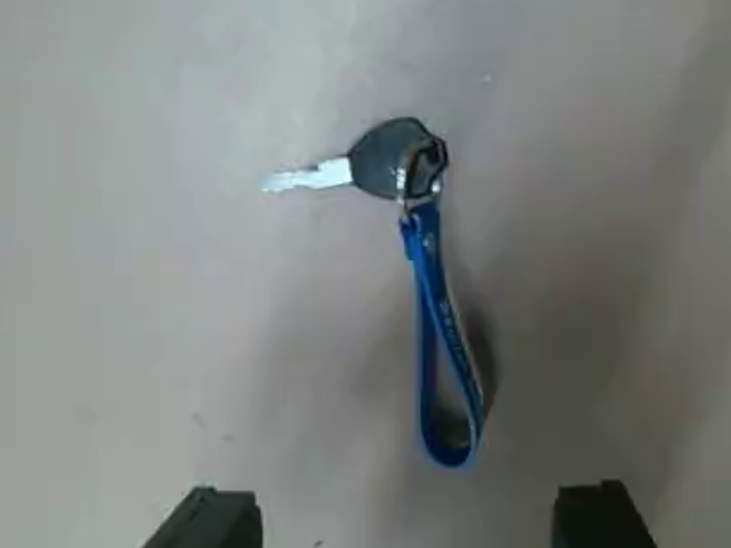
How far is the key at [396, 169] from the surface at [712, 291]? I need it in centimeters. roughly 12.7 centimeters
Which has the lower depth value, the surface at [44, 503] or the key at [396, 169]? the key at [396, 169]
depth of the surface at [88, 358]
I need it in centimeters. roughly 26.9 centimeters
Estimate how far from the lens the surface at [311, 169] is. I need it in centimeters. roughly 25.0 centimeters
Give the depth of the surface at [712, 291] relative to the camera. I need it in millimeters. roughly 247 millimeters
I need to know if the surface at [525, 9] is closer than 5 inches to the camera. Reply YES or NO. NO
